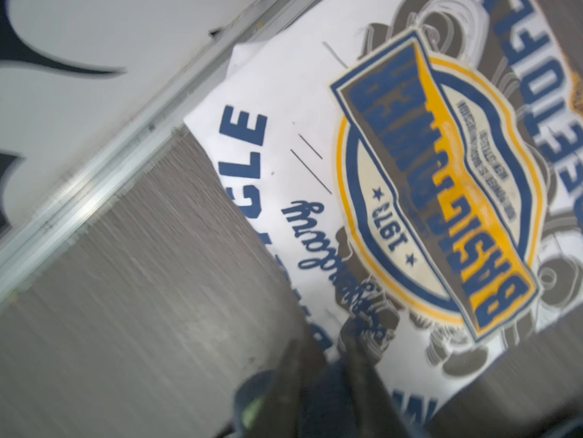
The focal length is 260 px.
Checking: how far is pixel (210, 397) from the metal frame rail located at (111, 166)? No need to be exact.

About 173 mm, straight-line.

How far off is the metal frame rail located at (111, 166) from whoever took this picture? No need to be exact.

About 202 mm.

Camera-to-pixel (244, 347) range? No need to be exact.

Pixel (244, 347) sits about 197 mm away.

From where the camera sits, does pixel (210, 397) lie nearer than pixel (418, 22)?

no

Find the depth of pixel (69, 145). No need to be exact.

Roughly 204 mm.

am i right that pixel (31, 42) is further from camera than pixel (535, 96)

yes

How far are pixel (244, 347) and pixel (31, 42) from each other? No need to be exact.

It comes to 232 mm.

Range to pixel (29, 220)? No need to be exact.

Depth: 208 mm.

